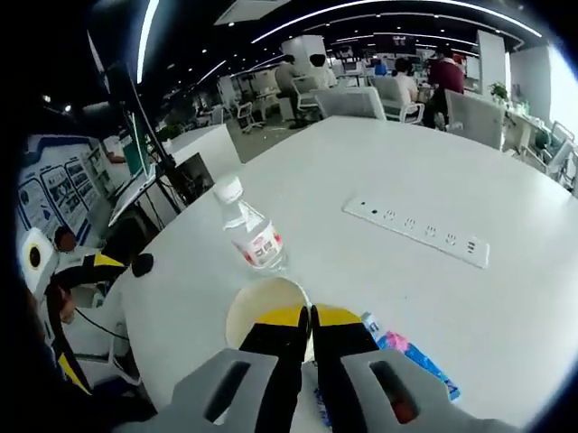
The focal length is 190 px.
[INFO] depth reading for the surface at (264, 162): 25.6 in
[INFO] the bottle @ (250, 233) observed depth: 9.0 in
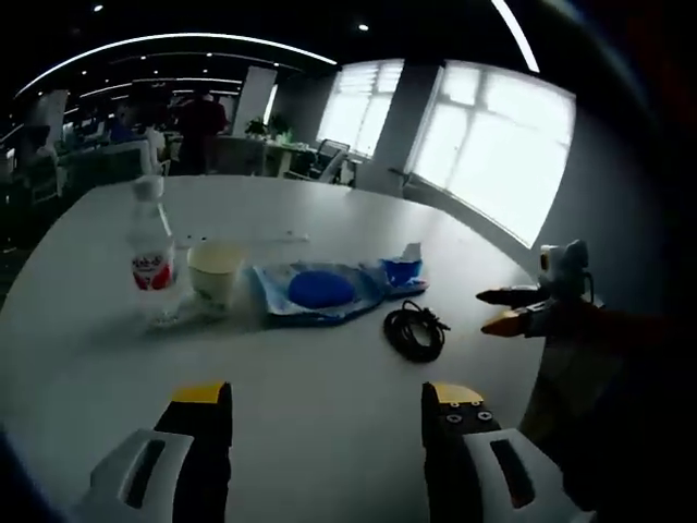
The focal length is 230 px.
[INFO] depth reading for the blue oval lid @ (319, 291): 14.3 in
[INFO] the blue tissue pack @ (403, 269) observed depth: 17.7 in
